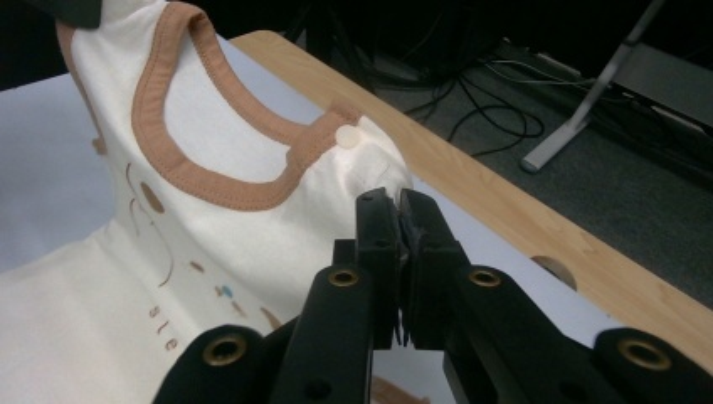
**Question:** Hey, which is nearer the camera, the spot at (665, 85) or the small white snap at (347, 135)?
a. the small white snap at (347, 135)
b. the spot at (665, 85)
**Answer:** a. the small white snap at (347, 135)

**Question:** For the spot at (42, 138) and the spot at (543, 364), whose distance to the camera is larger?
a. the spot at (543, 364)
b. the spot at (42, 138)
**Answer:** b. the spot at (42, 138)

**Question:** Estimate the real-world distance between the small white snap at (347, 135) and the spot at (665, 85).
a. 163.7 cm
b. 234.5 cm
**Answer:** a. 163.7 cm

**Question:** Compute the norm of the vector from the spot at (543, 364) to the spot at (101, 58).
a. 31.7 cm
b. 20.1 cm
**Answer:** b. 20.1 cm

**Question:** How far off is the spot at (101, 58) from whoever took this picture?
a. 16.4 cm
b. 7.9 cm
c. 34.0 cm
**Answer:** a. 16.4 cm

